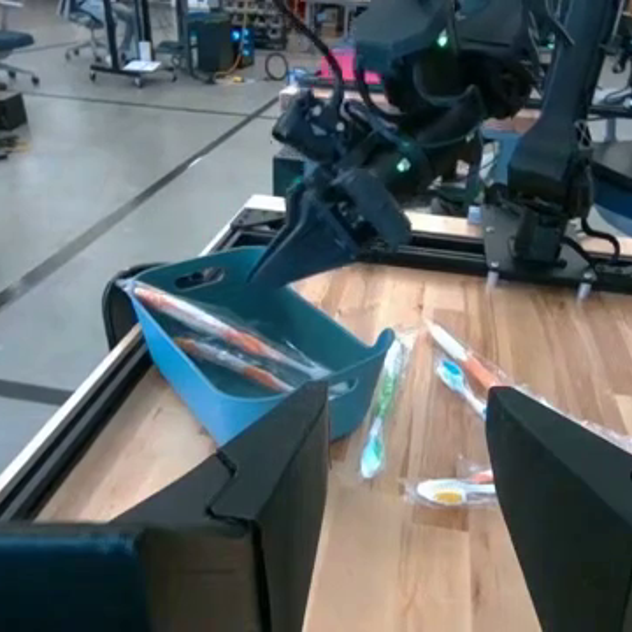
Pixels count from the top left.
How far does the arm still need to advance before the fingertips are even with the teal bin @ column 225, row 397?
Options: 0.128 metres | 0.041 metres | 0.073 metres | 0.224 metres
Answer: 0.224 metres
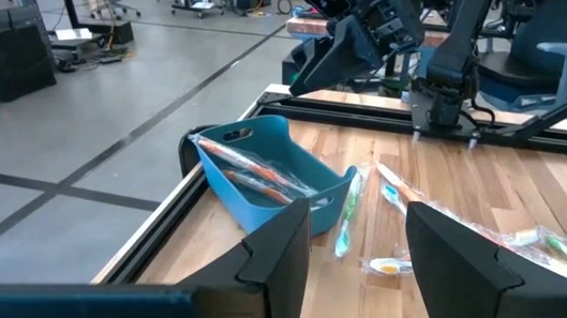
How far does the arm still need to advance before the fingertips are even with the teal bin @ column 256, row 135?
Options: 0.080 metres | 0.412 metres | 0.139 metres | 0.239 metres
Answer: 0.412 metres
